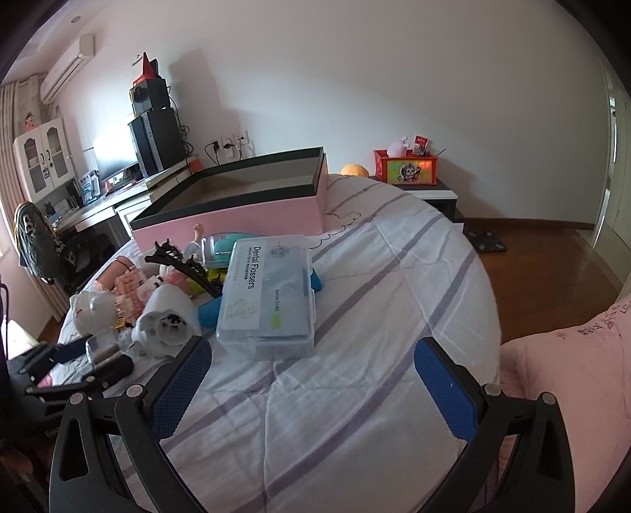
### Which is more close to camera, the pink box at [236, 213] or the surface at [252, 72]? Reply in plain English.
The pink box at [236, 213] is closer to the camera.

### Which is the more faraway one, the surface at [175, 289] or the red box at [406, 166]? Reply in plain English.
My answer is the red box at [406, 166].

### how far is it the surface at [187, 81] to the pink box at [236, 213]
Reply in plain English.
roughly 151.5 centimetres

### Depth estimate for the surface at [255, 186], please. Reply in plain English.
It's roughly 45.5 centimetres from the lens.

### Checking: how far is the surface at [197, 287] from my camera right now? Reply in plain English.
That's 21.4 centimetres.

